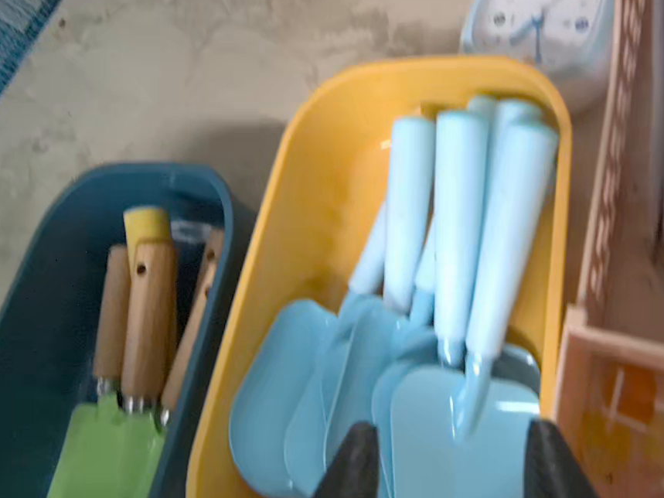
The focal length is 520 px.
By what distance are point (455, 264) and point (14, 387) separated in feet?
0.974

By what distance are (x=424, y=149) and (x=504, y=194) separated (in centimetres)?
6.8

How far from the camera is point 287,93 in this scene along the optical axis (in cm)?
41.6

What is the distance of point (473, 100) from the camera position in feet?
0.893

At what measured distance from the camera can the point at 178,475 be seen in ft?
0.966

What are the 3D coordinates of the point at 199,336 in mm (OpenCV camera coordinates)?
(-63, 39, 299)

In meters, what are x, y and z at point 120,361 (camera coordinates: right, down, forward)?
(-0.127, 0.062, 0.383)

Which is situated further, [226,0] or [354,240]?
[226,0]

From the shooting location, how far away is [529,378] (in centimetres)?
25.3

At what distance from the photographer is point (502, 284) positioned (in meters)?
0.234

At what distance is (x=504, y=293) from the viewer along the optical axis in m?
0.234

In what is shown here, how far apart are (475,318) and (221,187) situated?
6.46 inches

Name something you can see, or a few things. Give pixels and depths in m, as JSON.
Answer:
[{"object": "yellow storage box", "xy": [301, 219], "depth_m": 0.319}, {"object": "dark blue box", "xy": [27, 284], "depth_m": 0.393}]

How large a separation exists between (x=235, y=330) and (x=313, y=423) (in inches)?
2.31

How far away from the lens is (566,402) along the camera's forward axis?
183 millimetres

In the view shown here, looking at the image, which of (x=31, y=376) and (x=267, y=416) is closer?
(x=267, y=416)

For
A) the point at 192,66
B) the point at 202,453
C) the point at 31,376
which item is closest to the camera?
the point at 202,453

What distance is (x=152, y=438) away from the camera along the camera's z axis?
0.338m
